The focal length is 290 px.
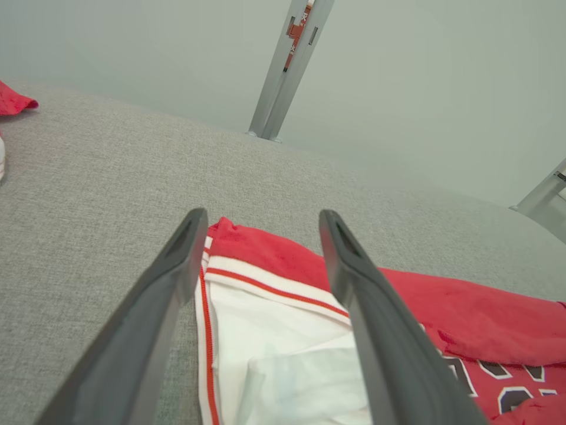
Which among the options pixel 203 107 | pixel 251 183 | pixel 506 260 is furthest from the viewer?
pixel 203 107

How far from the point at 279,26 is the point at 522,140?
81.1 cm

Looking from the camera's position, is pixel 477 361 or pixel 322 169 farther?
pixel 322 169

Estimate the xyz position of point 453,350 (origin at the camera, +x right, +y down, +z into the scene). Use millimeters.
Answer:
(120, 97, 214)

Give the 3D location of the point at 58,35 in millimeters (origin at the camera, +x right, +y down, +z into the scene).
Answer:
(-437, -347, 495)

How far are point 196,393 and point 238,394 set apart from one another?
2.6cm

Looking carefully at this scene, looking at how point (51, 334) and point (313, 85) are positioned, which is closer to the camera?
point (51, 334)

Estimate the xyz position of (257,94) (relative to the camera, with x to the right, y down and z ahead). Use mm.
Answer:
(-58, -276, 657)

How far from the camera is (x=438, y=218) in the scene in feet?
1.308

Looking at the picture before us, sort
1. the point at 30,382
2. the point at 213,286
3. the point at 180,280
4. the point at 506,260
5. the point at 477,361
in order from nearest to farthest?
the point at 180,280 → the point at 30,382 → the point at 213,286 → the point at 477,361 → the point at 506,260

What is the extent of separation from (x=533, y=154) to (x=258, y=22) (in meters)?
0.942

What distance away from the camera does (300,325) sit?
179mm

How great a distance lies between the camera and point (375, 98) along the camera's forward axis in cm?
72.1

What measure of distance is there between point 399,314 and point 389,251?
0.762 ft

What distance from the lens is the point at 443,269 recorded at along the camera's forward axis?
30.3 centimetres

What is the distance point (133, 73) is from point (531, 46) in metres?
0.935

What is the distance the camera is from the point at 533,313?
27.4 centimetres

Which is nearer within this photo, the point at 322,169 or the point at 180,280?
the point at 180,280

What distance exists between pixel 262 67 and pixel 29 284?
0.607 metres

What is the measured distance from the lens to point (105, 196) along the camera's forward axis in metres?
0.204

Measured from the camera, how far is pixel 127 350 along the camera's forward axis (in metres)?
0.057

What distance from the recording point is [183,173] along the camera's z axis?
25.9 cm

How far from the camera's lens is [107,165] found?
0.749 ft
